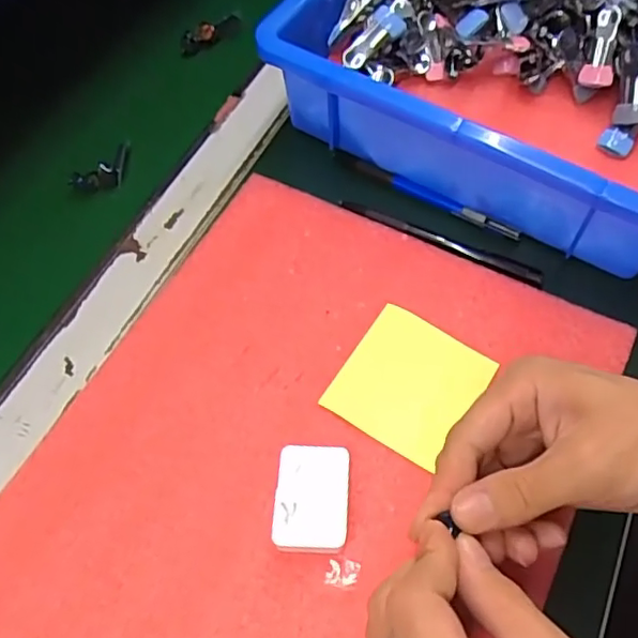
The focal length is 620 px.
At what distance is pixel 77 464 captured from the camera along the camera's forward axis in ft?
1.093

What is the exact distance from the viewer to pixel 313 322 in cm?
37.0

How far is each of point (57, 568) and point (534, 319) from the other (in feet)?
0.946

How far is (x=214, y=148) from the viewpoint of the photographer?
0.447 m

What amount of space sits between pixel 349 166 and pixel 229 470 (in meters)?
0.222

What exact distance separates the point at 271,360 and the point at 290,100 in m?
0.195

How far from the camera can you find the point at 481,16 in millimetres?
442

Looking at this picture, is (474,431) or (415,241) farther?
(415,241)

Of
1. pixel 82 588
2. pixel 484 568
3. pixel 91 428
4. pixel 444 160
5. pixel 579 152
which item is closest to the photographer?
pixel 484 568

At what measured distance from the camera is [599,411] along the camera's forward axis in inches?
9.88

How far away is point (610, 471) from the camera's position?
0.239 metres

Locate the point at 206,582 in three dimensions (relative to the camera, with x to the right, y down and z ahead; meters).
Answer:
(-0.054, 0.128, 0.305)

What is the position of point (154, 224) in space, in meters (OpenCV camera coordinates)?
(-0.108, -0.063, 0.418)

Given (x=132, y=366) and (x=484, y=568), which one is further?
(x=132, y=366)

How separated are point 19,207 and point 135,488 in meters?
0.569

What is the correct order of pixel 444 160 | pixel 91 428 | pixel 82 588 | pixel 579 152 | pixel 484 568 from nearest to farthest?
pixel 484 568 → pixel 82 588 → pixel 91 428 → pixel 444 160 → pixel 579 152

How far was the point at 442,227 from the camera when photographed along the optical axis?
15.85 inches

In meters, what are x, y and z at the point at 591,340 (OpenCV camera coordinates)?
(0.162, 0.013, 0.356)

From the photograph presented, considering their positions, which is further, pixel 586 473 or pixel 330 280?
pixel 330 280

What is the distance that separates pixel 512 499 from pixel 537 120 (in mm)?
305

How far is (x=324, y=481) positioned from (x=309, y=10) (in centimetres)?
31.5

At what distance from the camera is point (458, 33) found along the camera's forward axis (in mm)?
457

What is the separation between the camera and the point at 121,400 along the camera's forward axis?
1.151ft
